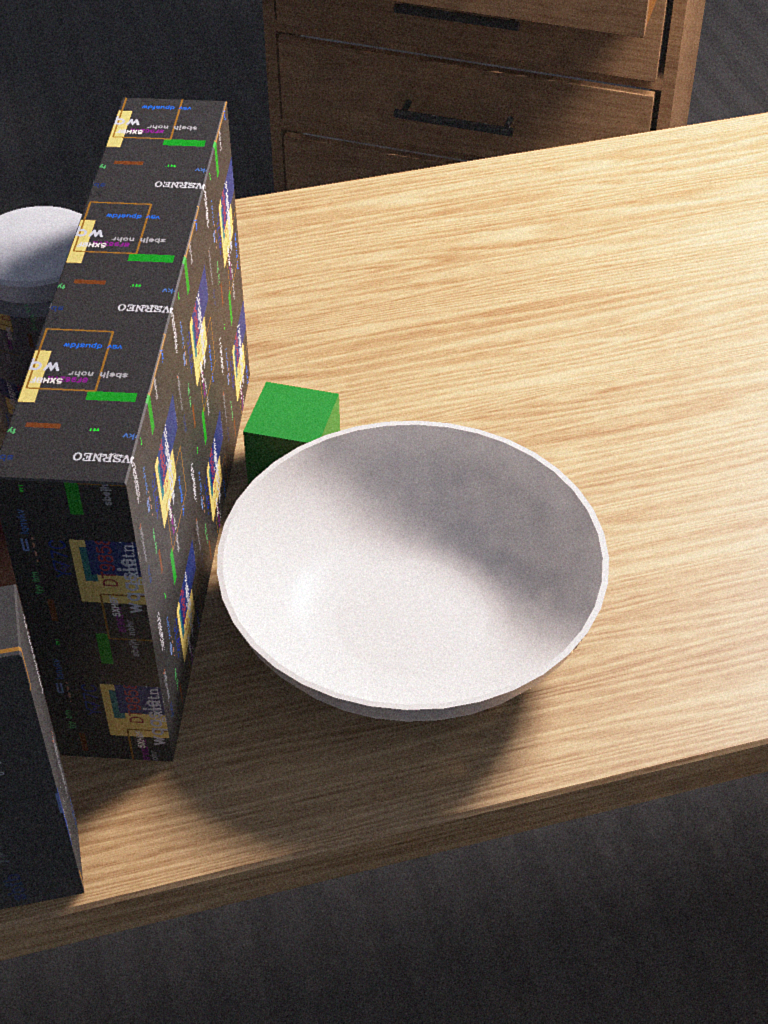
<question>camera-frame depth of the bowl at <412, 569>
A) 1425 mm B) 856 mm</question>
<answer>B</answer>
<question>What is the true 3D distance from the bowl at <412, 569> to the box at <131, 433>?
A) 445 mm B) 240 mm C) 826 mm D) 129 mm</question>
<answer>B</answer>
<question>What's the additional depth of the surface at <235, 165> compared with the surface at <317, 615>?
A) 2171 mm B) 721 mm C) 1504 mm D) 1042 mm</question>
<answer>C</answer>
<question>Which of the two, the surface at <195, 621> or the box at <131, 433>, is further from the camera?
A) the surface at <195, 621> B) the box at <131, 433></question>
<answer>A</answer>
